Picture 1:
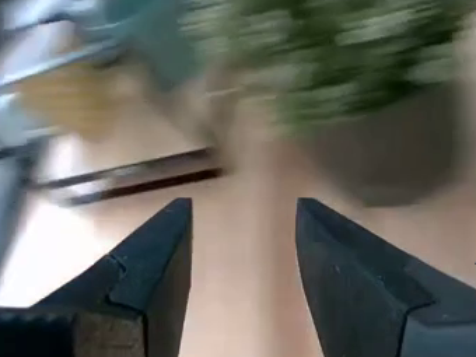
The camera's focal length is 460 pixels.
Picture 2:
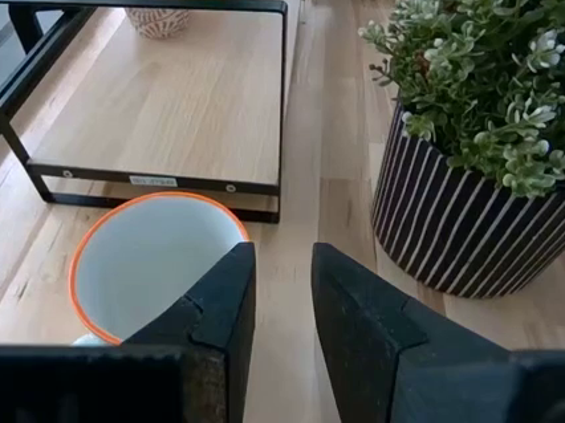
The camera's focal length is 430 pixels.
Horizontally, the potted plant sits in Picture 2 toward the right.
